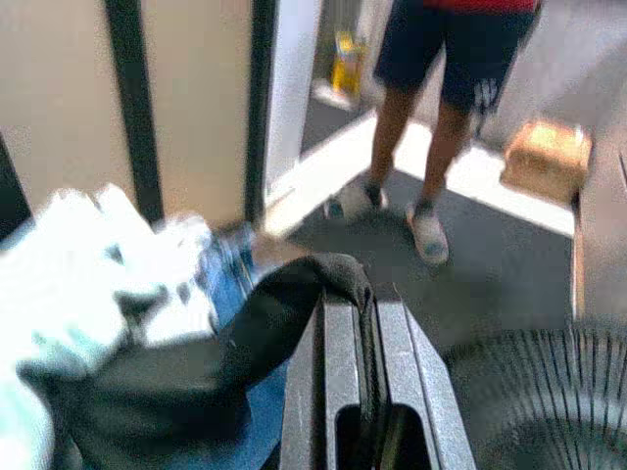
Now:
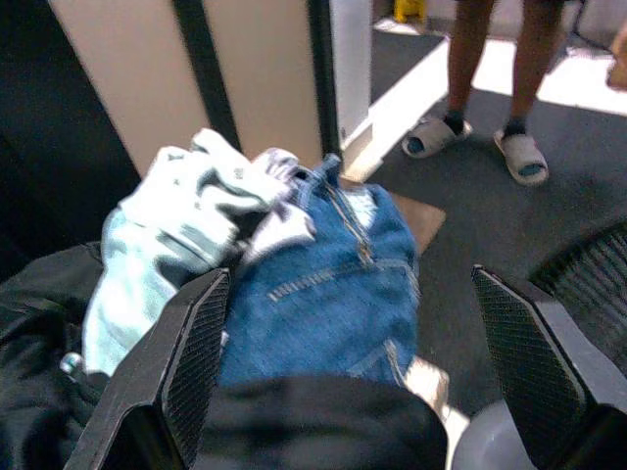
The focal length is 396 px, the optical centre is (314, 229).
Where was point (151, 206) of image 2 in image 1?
[32, 282]
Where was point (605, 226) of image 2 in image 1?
[490, 331]
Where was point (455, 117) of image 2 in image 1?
[373, 191]
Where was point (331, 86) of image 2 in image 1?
[262, 144]
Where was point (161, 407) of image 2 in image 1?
on the gripper
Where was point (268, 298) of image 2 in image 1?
hidden
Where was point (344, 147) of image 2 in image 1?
[267, 203]
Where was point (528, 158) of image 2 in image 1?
[433, 238]
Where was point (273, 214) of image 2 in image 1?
[176, 298]
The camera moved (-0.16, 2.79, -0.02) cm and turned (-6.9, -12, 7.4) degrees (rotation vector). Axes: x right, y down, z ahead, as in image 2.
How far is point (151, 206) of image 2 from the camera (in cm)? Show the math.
In image 1: (32, 282)
Lens distortion: small
With the camera's turn undone = (32, 282) rotated by (6.9, 12, -7.4) degrees = (149, 257)
Disparity in y = 257 − 206 = 51 px
Pixels from centre = 257 − 229 = 28 px
Depth = (focal length × move down − pixels from centre × move ahead) / disparity = (396 × 2.79 − 28 × (-0.02)) / 51 = (1104.84 − (-0.56)) / 51 = 1105.4 / 51 = 21.7 cm
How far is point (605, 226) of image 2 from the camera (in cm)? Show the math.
In image 1: (490, 331)
Lens distortion: small
With the camera's turn undone = (490, 331) rotated by (6.9, 12, -7.4) degrees = (606, 260)
Disparity in y = 260 − 226 = 34 px
Pixels from centre = 260 − 229 = 31 px
Depth = (focal length × move down − pixels from centre × move ahead) / disparity = (396 × 2.79 − 31 × (-0.02)) / 34 = (1104.84 − (-0.62)) / 34 = 1105.46 / 34 = 32.5 cm
